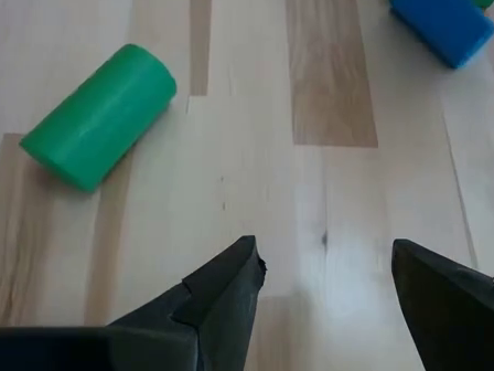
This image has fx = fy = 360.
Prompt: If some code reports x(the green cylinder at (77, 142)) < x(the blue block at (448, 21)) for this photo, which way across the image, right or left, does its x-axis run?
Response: right

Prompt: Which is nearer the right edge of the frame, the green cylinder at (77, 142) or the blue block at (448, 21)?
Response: the blue block

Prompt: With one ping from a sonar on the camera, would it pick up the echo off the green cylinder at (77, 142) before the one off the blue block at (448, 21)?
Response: yes

